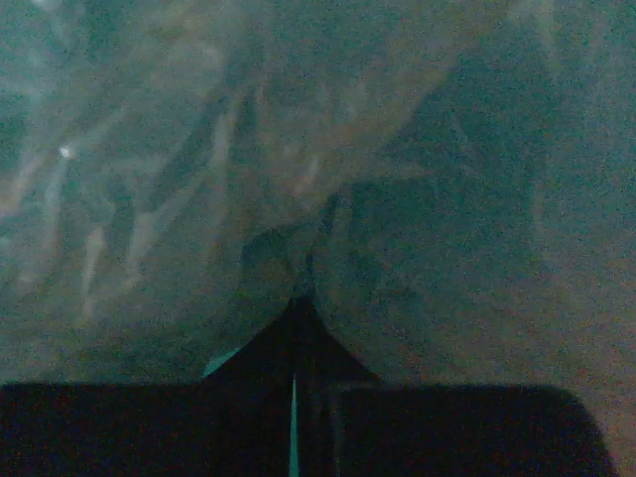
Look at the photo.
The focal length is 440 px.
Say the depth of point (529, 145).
0.132 m.

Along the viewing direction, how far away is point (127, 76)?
0.118 m.

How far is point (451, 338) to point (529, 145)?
0.062 m.

